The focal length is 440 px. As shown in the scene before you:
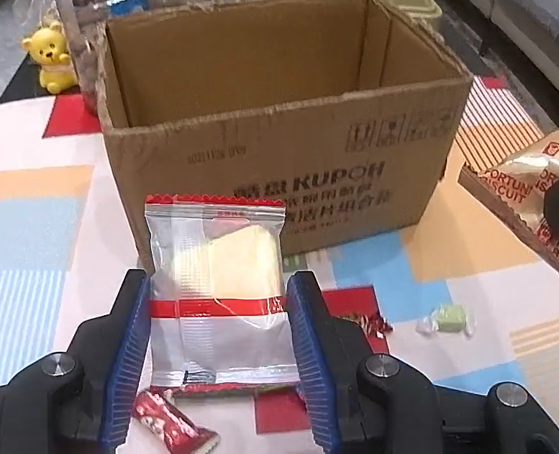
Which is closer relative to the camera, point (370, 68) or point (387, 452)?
point (387, 452)

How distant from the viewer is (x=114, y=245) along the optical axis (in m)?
0.35

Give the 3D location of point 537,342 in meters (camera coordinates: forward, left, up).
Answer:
(0.302, -0.207, -0.097)

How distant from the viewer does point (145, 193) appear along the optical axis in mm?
244

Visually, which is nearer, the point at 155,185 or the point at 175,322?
the point at 175,322

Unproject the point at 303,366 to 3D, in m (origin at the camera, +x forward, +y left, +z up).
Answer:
(0.101, -0.006, -0.033)

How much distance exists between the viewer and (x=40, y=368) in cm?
7.4

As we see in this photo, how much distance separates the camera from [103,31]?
11.05 inches

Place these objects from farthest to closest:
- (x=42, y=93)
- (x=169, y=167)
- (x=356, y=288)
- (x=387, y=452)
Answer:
1. (x=42, y=93)
2. (x=356, y=288)
3. (x=169, y=167)
4. (x=387, y=452)

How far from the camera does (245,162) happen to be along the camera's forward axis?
24.9cm

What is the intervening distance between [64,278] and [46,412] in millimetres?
293

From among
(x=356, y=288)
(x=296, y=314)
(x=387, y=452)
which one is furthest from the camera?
(x=356, y=288)

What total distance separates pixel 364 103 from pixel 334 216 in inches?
4.00

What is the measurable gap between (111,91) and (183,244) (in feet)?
0.63

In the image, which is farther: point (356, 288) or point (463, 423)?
point (356, 288)

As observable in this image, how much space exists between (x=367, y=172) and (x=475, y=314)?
146 mm

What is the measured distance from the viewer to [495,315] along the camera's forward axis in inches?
12.58

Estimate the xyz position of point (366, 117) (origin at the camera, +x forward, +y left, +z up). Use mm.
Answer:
(248, -52, 62)

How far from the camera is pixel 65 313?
1.005ft

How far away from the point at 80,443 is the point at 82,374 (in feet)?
0.05

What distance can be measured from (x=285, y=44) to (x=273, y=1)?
0.04 meters

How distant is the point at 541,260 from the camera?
35.2cm

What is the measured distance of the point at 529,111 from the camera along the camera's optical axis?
1.16m
